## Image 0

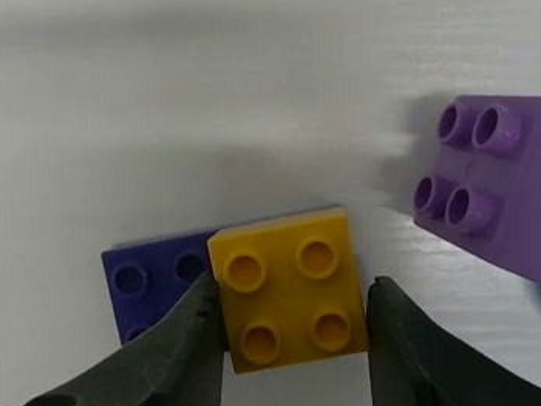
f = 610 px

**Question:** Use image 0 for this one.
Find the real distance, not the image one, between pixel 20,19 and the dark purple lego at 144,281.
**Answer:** ~76 millimeters.

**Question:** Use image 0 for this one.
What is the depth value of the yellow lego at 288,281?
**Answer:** ~133 millimeters.

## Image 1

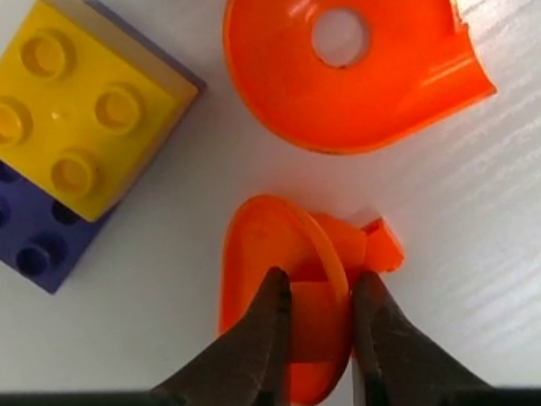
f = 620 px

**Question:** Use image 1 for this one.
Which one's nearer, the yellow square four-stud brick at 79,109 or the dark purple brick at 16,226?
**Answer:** The yellow square four-stud brick.

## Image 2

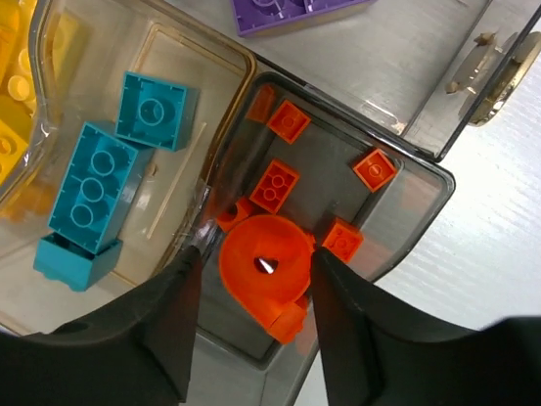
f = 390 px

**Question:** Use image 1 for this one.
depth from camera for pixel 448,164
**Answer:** ~145 millimeters.

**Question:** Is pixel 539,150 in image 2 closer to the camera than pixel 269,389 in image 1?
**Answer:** No.

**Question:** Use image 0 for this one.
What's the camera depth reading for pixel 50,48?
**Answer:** ~161 millimeters.

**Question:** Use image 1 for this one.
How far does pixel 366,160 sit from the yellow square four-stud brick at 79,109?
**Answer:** ~65 millimeters.

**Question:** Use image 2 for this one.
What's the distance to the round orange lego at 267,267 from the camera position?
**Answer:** ~199 millimeters.

